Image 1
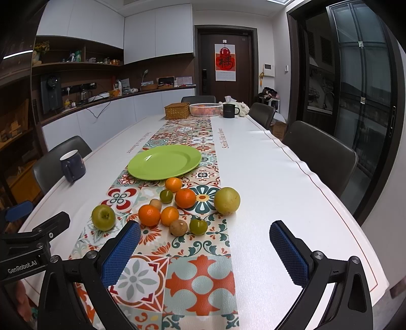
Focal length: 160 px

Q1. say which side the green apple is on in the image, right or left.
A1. Left.

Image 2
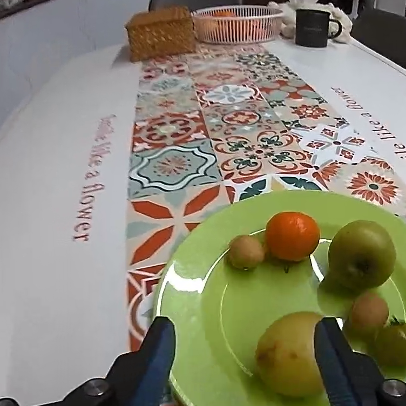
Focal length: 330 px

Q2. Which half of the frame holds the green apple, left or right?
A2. Right.

